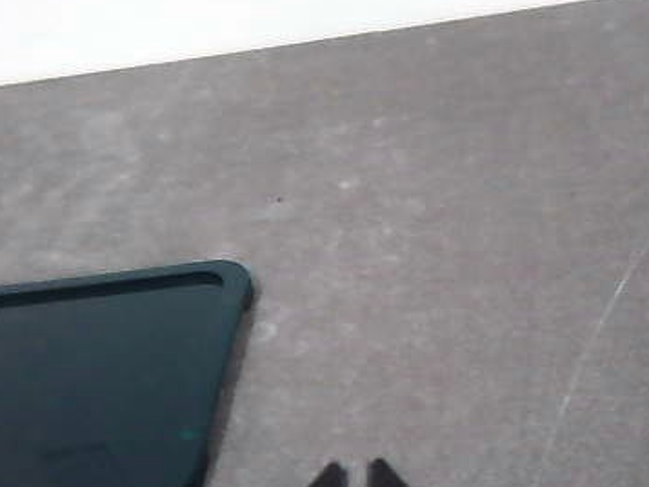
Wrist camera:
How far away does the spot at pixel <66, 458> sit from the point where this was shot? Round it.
The depth is 31 centimeters.
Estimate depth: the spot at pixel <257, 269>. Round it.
41 centimeters.
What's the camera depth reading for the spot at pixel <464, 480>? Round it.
About 27 centimeters.
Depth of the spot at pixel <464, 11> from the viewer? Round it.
Somewhere near 69 centimeters.
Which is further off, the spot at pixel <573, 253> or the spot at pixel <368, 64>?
The spot at pixel <368, 64>, by depth.
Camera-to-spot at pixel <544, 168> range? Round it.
I'd say 45 centimeters.
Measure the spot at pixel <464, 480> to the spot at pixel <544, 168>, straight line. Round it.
About 23 centimeters apart.
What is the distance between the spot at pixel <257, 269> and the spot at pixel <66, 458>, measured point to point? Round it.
14 centimeters or so.
